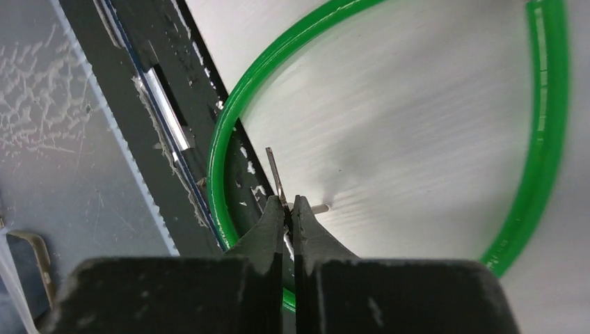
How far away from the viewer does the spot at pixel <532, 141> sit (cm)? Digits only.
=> 13.2
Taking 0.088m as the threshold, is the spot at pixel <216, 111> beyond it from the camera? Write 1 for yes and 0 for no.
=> 1
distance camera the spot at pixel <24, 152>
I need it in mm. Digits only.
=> 362
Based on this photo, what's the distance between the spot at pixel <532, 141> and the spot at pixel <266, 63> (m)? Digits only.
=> 0.141
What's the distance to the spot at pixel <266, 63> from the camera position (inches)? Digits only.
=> 7.1
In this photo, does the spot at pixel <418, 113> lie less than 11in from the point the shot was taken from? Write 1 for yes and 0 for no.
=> 1
